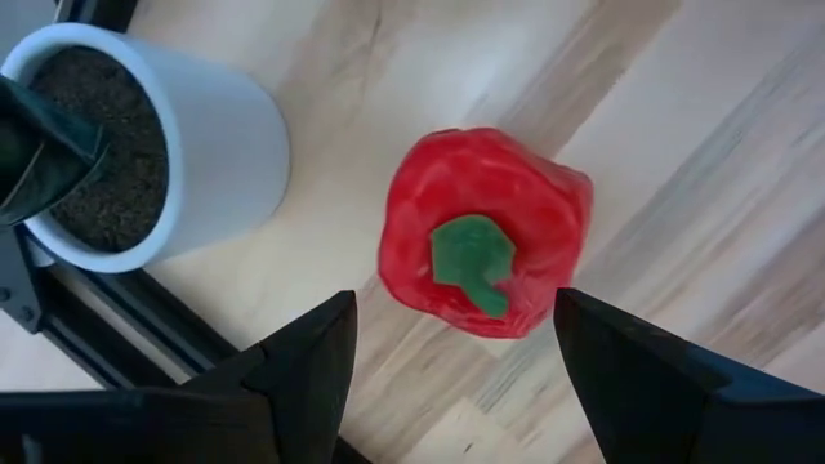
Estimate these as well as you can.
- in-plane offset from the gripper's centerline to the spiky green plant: Left 13.0 cm, up 3.7 cm
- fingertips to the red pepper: 2.5 cm
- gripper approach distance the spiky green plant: 4.0 cm
